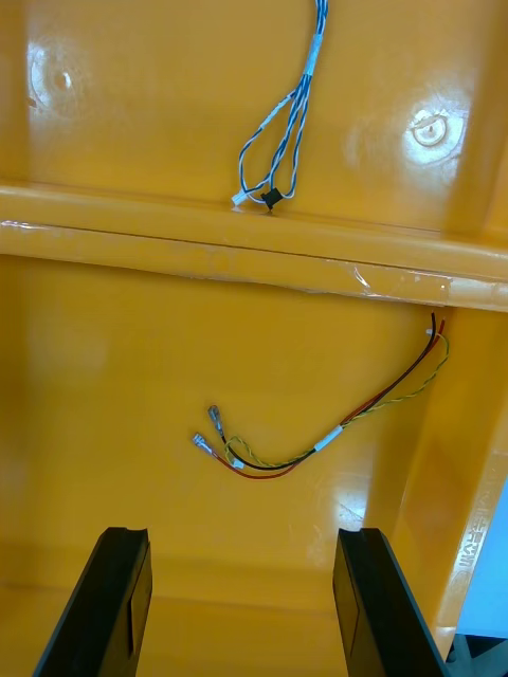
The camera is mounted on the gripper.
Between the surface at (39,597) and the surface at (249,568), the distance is 17 cm.
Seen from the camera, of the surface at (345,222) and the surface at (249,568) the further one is the surface at (249,568).
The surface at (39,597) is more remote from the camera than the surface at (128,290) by 6 cm.
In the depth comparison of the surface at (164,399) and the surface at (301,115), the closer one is the surface at (301,115).
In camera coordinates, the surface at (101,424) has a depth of 29 cm.
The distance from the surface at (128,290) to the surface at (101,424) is 10 cm.
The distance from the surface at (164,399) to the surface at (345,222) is 16 cm.
